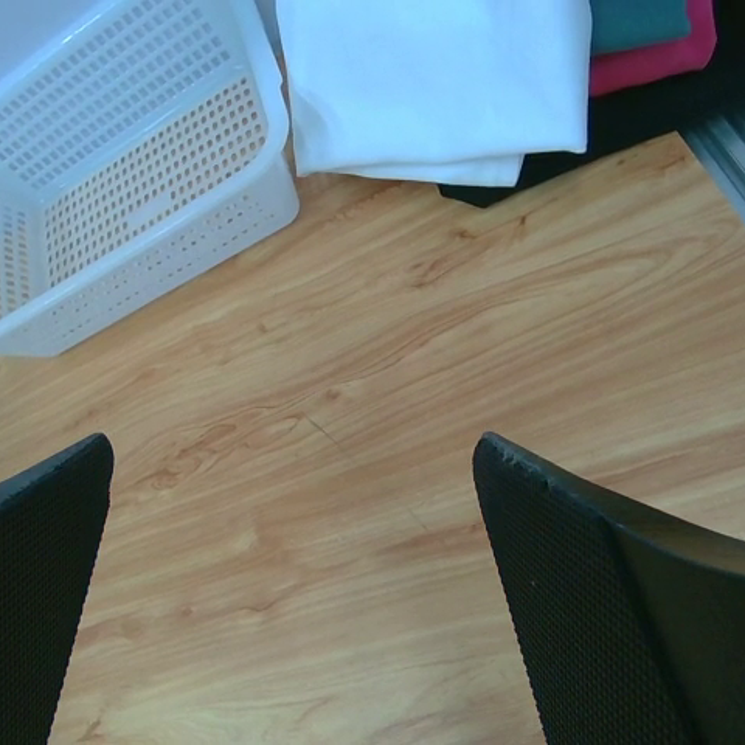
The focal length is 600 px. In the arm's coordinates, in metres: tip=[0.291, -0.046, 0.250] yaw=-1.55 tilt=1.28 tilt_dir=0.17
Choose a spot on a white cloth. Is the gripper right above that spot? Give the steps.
White cloth: at (435, 89)
Where the gripper would land: (480, 540)
Offset right in the image ≈ 0.022 m (measured in the arm's xy plane; from this camera angle, the point appears left of the landing spot)
Offset up in the image ≈ 0.238 m
Image right, in the arm's axes = (cos(yaw), sin(yaw)) = (cos(-1.55), sin(-1.55)) = (0.021, -1.000)
Image up, in the arm's axes = (-sin(yaw), cos(yaw)) = (1.000, 0.021)
Move = offset right · image right + offset up · image up = 0.022 · (0.021, -1.000) + 0.238 · (1.000, 0.021) = (0.238, -0.017) m
New position = tip + move = (0.291, -0.046) + (0.238, -0.017) = (0.529, -0.063) m
Distance to move = √(0.238² + (-0.017)²) = 0.239 m
Lined up (within 0.02 m)? 0.239 ≥ 0.02, so no
